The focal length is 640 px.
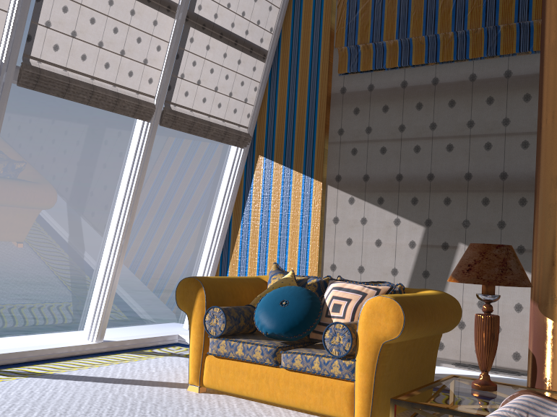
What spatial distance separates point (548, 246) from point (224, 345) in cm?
219

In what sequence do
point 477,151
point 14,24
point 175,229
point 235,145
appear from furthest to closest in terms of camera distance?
point 175,229, point 235,145, point 477,151, point 14,24

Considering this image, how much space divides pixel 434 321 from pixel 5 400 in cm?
275

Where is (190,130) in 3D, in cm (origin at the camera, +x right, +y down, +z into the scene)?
(-86, -76, 627)

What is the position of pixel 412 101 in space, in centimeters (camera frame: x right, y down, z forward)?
(128, -102, 611)

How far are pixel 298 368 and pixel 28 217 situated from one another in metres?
25.3

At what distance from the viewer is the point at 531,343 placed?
3744mm

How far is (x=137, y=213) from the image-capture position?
30.1 metres

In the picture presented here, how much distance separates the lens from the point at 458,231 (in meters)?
5.76

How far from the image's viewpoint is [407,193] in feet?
19.9

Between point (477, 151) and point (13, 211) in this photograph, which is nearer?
point (477, 151)

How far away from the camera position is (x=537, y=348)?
144 inches

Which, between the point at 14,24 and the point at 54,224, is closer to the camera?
the point at 14,24

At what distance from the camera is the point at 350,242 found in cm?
635

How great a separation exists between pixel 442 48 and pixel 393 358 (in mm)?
3238

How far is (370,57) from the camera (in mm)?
6331

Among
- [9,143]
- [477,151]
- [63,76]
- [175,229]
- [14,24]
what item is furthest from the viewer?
[175,229]

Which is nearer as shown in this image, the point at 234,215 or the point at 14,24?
the point at 14,24

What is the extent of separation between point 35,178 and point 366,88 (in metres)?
23.6

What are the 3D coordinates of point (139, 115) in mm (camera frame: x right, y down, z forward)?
(-1238, -824, 5704)

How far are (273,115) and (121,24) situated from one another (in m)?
2.11

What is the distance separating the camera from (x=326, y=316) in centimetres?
431

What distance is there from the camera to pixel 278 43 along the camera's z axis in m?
7.01
